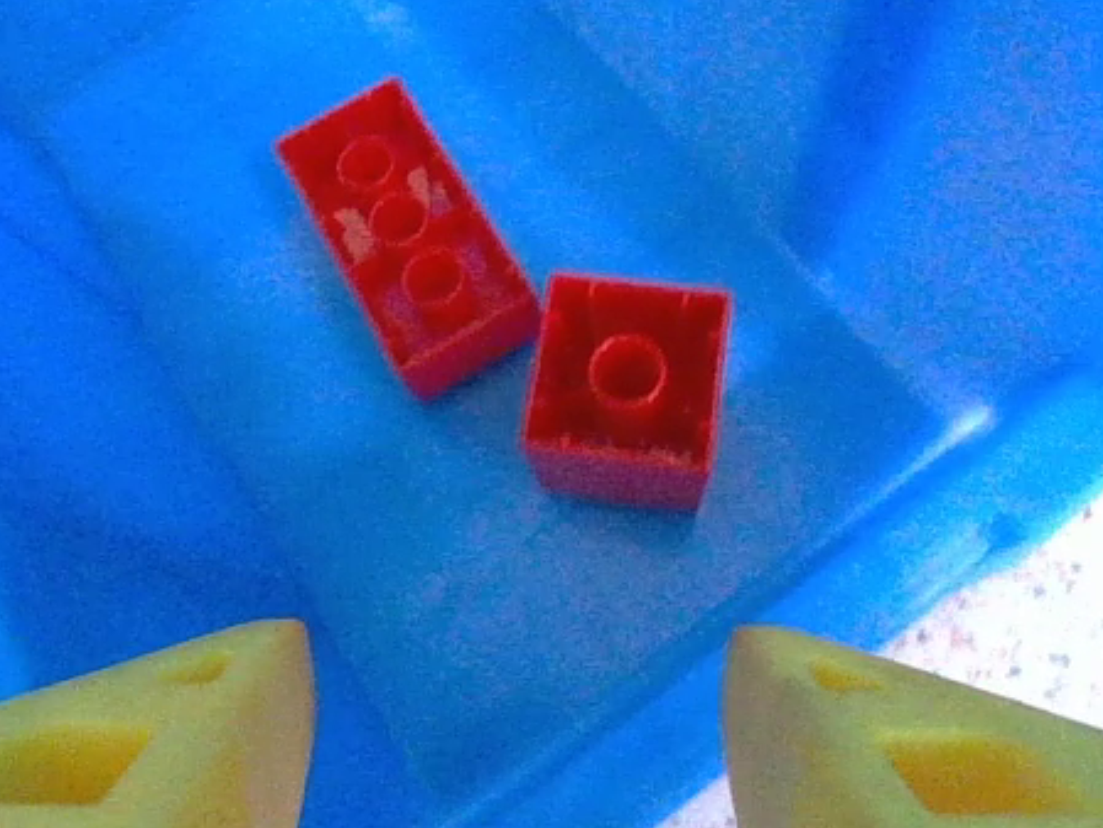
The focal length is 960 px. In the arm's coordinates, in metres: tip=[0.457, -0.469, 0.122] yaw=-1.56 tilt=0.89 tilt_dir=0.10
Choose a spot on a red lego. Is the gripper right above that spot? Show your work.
Red lego: pixel (443, 291)
Spot straight below the gripper: (571, 711)
Offset right in the image ≈ -0.023 m
Offset up in the image ≈ 0.079 m
Image right, in the arm's axes = (cos(yaw), sin(yaw)) = (cos(-1.56), sin(-1.56)) = (0.011, -1.000)
Image up, in the arm's axes = (-sin(yaw), cos(yaw)) = (1.000, 0.011)
Move = offset right × image right + offset up × image up = -0.023 × (0.011, -1.000) + 0.079 × (1.000, 0.011) = (0.079, 0.024) m
New position = tip + move = (0.457, -0.469) + (0.079, 0.024) = (0.536, -0.445) m
Length of the move = √(0.079² + 0.024²) = 0.083 m
Lined up (within 0.02 m)? 0.083 ≥ 0.02, so no
